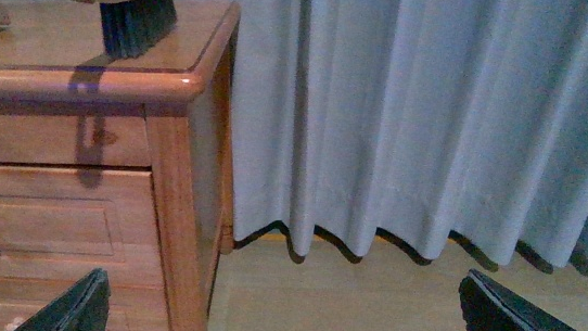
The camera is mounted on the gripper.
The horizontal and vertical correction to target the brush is 11 cm to the left and 2 cm up.
